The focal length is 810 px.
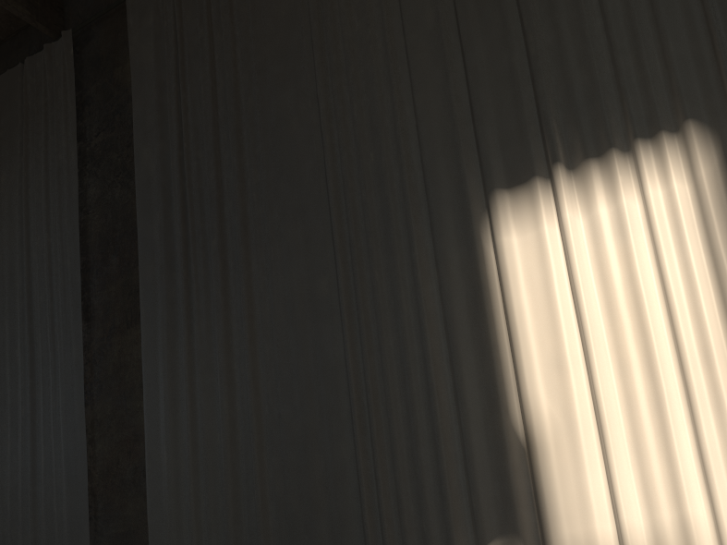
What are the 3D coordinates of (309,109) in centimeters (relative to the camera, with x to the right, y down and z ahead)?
(-53, -159, 842)

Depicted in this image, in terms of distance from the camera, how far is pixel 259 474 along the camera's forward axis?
24.5ft

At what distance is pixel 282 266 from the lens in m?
8.08

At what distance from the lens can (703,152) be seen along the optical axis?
6207 mm

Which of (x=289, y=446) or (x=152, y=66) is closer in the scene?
(x=289, y=446)

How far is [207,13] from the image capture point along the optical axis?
960cm

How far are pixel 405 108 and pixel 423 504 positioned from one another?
3.66 m

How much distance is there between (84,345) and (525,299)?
5475 mm

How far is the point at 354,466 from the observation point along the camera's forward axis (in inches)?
278

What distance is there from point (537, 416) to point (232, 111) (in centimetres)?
477

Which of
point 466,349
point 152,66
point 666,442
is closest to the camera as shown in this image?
point 666,442

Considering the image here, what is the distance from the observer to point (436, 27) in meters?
7.89

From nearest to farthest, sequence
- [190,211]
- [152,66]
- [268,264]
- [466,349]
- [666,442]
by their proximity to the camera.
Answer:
[666,442] < [466,349] < [268,264] < [190,211] < [152,66]

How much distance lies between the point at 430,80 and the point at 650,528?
14.4ft

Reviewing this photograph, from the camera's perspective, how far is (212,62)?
30.9ft

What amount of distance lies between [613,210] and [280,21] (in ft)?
14.3

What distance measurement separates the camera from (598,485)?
232 inches

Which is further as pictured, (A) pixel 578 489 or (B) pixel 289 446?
(B) pixel 289 446

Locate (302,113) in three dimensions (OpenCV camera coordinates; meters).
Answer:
(-0.61, -1.56, 8.47)

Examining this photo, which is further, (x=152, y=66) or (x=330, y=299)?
(x=152, y=66)

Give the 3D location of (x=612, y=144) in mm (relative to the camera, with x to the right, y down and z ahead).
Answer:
(1971, -995, 6601)

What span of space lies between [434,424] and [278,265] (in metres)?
2.42

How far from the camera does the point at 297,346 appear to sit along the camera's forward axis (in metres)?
7.67
